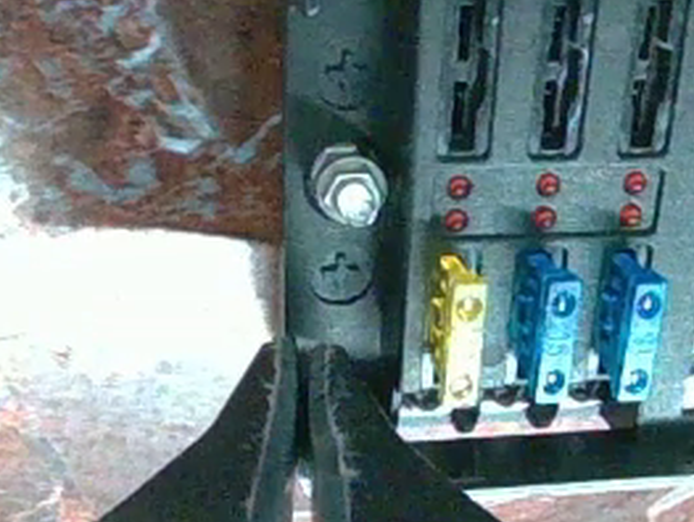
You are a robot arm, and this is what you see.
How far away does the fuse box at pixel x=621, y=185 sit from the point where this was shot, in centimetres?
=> Approximately 14.3 cm
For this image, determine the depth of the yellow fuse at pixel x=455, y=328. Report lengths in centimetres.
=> Approximately 14.2 cm
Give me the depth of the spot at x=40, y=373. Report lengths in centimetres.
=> Approximately 17.2 cm
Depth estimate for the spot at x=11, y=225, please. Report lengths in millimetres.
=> Approximately 158 mm
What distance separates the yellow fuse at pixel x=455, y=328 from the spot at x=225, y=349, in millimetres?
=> Approximately 51 mm
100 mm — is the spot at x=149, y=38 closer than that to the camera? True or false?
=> False
